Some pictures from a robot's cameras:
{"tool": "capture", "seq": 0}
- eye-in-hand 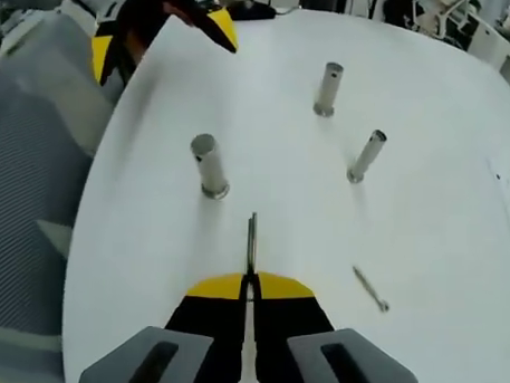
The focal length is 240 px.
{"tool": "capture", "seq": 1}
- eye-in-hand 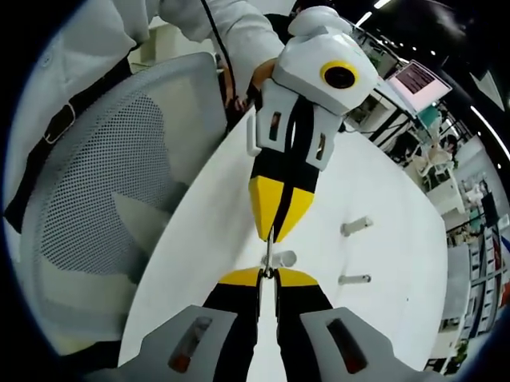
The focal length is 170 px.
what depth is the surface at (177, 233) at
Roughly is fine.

~211mm

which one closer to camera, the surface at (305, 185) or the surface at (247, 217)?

the surface at (305, 185)

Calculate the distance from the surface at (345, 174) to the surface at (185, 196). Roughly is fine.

~332mm

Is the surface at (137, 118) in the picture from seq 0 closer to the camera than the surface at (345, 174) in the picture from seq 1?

yes

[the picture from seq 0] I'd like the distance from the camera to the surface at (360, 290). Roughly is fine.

~176mm

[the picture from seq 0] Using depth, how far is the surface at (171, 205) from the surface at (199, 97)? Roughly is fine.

~148mm

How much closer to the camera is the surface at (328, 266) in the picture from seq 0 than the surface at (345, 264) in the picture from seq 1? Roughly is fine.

64mm

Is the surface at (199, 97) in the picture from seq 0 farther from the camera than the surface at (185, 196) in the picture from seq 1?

yes

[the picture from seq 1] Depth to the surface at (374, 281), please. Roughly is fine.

~248mm

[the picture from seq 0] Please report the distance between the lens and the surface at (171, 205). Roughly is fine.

~209mm

